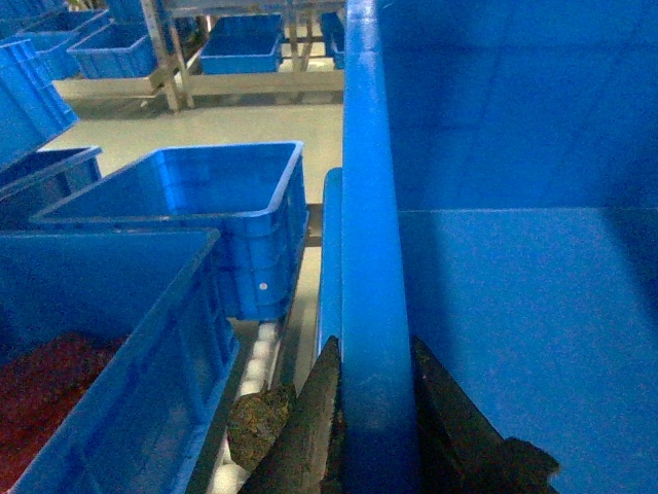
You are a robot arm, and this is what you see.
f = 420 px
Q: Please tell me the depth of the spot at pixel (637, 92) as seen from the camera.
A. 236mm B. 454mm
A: A
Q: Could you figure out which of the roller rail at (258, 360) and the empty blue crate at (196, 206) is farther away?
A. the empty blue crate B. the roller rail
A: A
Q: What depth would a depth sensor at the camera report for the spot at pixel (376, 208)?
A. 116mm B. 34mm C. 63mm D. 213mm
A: A
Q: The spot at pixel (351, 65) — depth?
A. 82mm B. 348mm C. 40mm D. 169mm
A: D
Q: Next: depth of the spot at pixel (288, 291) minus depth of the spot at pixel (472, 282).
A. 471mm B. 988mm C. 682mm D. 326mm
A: D
